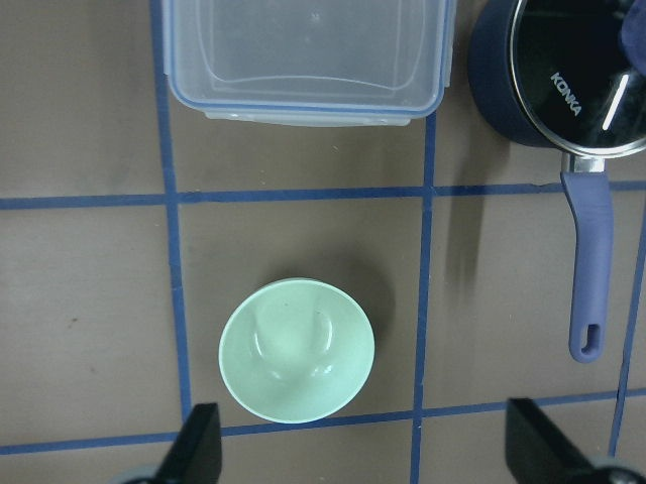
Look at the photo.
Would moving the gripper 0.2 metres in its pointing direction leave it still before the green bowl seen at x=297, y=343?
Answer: Yep.
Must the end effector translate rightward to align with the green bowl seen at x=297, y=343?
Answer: Nope.
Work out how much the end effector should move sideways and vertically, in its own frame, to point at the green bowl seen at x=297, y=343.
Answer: 0.040 metres left / 0.074 metres down.
